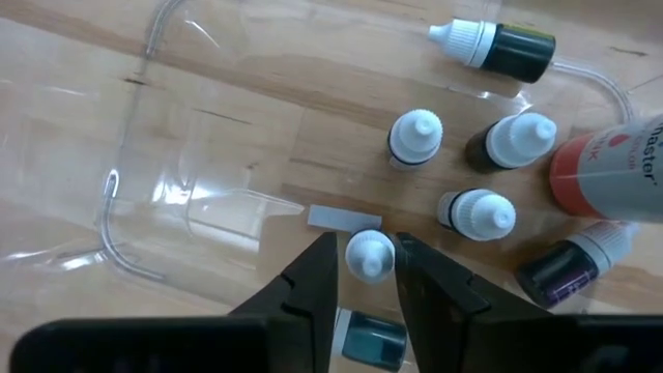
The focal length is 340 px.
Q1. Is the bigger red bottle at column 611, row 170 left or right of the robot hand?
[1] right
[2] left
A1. [1]

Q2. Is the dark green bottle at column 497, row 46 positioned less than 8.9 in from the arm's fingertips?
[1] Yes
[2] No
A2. [1]

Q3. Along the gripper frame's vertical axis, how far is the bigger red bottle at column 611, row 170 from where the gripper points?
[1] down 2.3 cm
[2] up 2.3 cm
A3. [2]

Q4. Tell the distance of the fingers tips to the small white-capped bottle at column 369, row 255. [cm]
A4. 0.4 cm

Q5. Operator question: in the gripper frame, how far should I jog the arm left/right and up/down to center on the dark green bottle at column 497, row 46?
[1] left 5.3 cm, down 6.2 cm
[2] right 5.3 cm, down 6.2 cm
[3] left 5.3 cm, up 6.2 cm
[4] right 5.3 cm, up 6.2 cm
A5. [4]

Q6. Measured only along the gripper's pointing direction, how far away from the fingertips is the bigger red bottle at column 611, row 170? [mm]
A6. 7 mm

